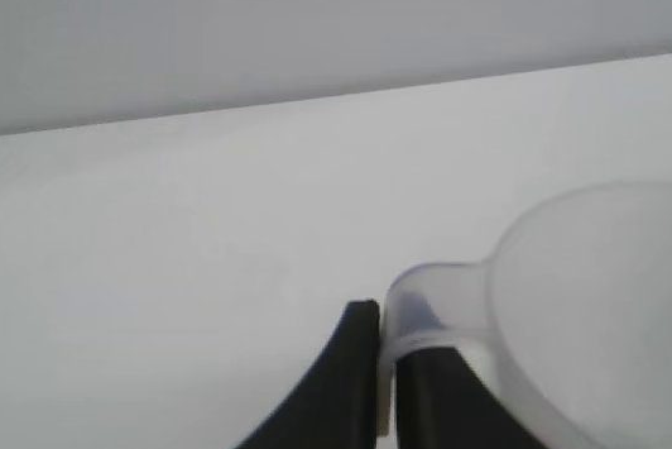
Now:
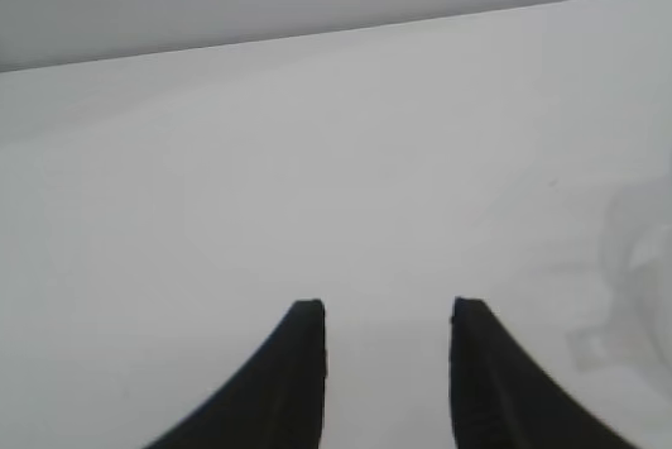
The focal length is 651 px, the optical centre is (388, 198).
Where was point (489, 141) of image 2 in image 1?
[376, 251]
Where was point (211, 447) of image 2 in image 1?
on the gripper
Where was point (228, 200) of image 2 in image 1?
[36, 337]
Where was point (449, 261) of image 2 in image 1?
hidden
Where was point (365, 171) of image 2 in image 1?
[219, 294]
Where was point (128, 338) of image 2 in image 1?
out of view
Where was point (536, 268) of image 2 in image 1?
hidden
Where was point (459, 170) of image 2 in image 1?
[335, 292]
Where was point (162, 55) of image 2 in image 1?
[11, 136]
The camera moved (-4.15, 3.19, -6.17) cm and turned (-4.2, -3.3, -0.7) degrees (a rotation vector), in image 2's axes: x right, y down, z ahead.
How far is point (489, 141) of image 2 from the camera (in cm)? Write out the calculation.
Same point in image 1: (376, 251)
Lens distortion: small
Without the rotation = (376, 251) rotated by (4.2, 3.3, 0.7) degrees = (413, 203)
Disparity in x = 413 - 489 = -76 px
Pixels from centre = 413 - 388 = 25 px
Depth = (focal length × move right - pixels from centre × move ahead) / disparity = (651 × (-4.15) - 25 × (-6.17)) / (-76) = (-2701.65 - (-154.25)) / (-76) = -2547.4 / (-76) = 33.5 cm
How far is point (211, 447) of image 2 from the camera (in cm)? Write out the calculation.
Same point in image 1: it moves with the camera, so can't triangulate
Depth ≈ 7.3 cm
